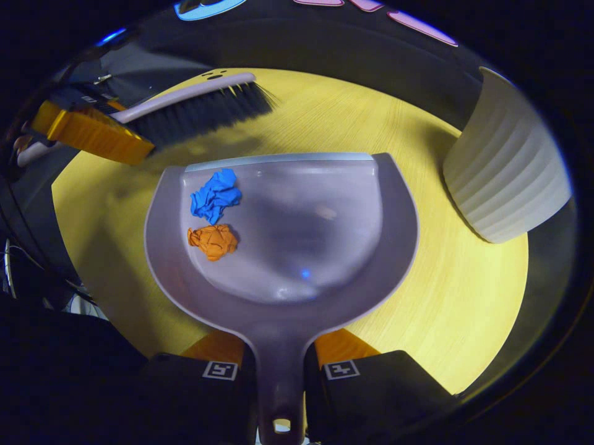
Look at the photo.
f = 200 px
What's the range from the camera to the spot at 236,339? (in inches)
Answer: ~3.8in
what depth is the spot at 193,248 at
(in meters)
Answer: ~0.156m
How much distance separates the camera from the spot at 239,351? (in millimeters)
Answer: ~81mm
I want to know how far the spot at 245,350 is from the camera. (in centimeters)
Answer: ~8.3cm
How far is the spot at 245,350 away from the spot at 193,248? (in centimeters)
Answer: ~11.1cm
